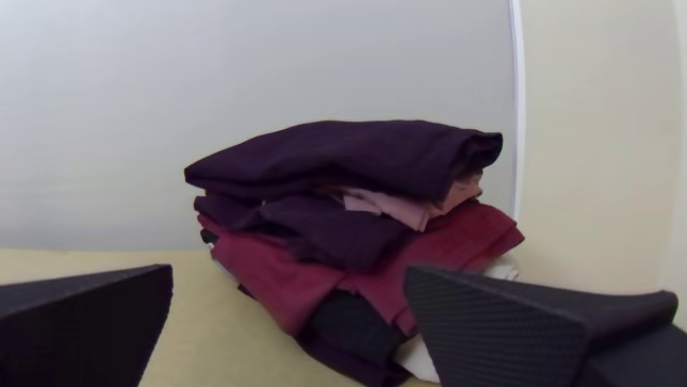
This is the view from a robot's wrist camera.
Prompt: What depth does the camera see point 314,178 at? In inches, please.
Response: 12.1 inches

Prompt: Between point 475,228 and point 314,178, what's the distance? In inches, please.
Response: 5.7 inches

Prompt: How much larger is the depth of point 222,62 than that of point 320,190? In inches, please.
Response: 9.1 inches

